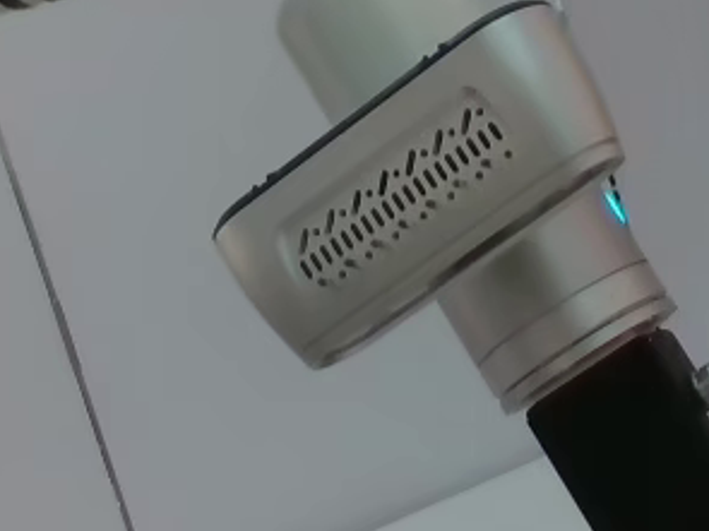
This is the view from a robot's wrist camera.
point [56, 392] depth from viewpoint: 936 millimetres
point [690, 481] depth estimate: 380 millimetres
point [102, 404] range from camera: 943 millimetres
